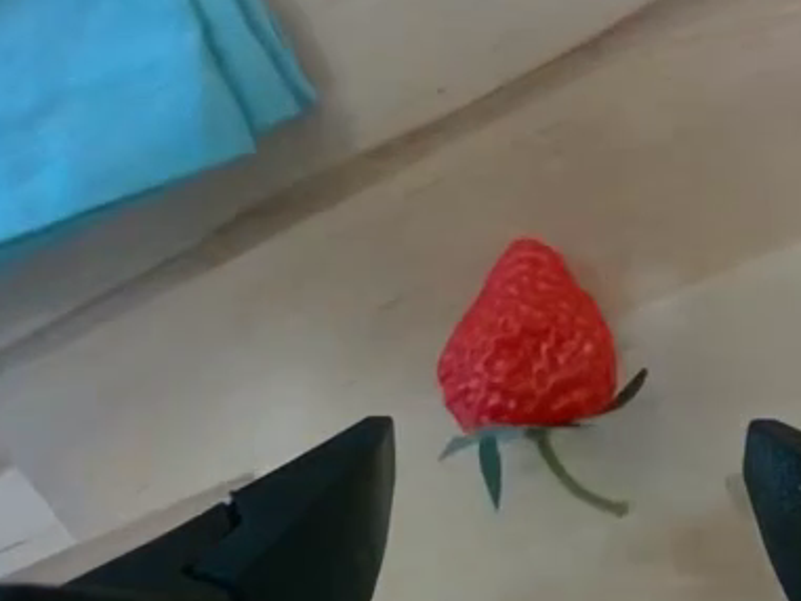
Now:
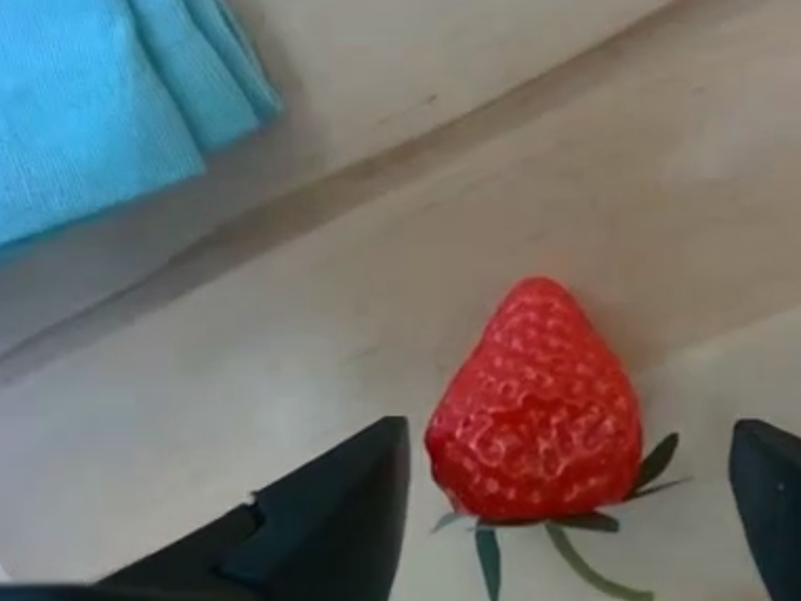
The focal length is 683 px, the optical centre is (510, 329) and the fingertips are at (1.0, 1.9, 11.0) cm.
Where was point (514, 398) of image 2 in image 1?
[511, 328]
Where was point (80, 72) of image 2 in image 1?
[156, 68]
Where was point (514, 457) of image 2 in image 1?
[512, 374]
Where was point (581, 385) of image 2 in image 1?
[565, 318]
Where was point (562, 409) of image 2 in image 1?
[550, 337]
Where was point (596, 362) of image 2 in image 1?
[576, 301]
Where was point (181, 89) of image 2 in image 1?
[239, 83]
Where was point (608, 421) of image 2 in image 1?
[587, 346]
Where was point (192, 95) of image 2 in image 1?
[247, 88]
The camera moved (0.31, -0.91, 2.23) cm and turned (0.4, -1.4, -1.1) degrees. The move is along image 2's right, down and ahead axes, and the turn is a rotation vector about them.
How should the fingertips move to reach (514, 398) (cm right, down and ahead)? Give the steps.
In image 1: (511, 328)
Lens distortion: small
Corrected for the turn = (511, 328) rotated by (-0.4, 1.4, 1.1) degrees = (528, 333)
Parallax in y = 333 - 398 = -65 px
Pixels from centre = 333 - 329 = 4 px
Depth = (focal length · move down - pixels from centre · move ahead) / parallax = (683 · (-0.91) - 4 · 2.23) / (-65) = (-621.53 - 8.92) / (-65) = -630.45 / (-65) = 9.7 cm
Right of the camera = (x - centre x) · depth / focal length = (514 - 510) · 9.7 / 683 = 0.1 cm
Down from the camera = (y - centre y) · depth / focal length = (398 - 329) · 9.7 / 683 = 1.0 cm
Offset = (right, down, depth) - fingertips = (0.1, 1.0, 9.7) - (1.0, 1.9, 11.0) = (-0.9, -0.9, -1.3) cm
Between the fingers? maybe
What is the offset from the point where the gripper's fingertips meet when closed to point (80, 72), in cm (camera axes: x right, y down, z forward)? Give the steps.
In image 1: (156, 68)
Lens distortion: small
Corrected for the turn = (156, 68) rotated by (-0.4, 1.4, 1.1) degrees = (183, 70)
Parallax in x = 183 - 80 = 103 px
Pixels from centre = 183 - 510 = -327 px
Depth = (focal length · move right - pixels from centre · move ahead) / parallax = (683 · 0.31 - (-327) · 2.23) / 103 = (211.73 - (-729.21)) / 103 = 940.94 / 103 = 9.1 cm
Right of the camera = (x - centre x) · depth / focal length = (80 - 510) · 9.1 / 683 = -5.7 cm
Down from the camera = (y - centre y) · depth / focal length = (72 - 329) · 9.1 / 683 = -3.4 cm
Offset = (right, down, depth) - fingertips = (-5.7, -3.4, 9.1) - (1.0, 1.9, 11.0) = (-6.7, -5.3, -1.9) cm
Between the fingers? no
